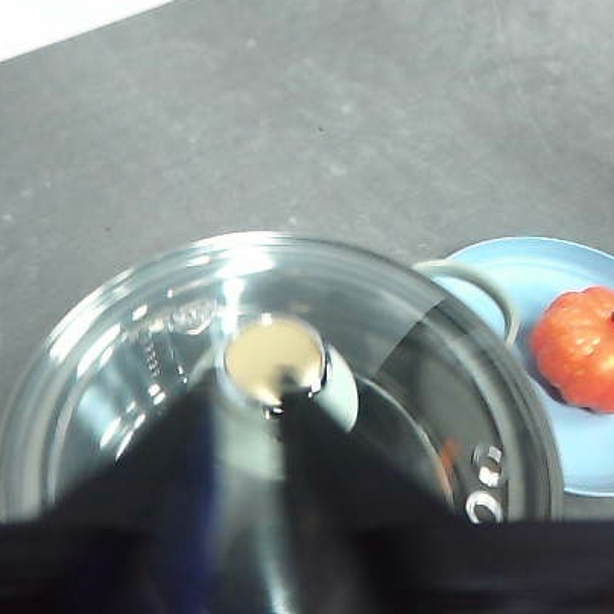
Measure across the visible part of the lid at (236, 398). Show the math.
Actual size: about 24.0 cm
Opposite edges: (0, 435), (511, 356)
Size in the image = sqrt((511 - 0)^2 + (435 - 356)^2) = 517 px
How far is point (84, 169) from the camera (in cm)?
63.1
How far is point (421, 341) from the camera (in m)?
0.357
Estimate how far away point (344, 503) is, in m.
0.082
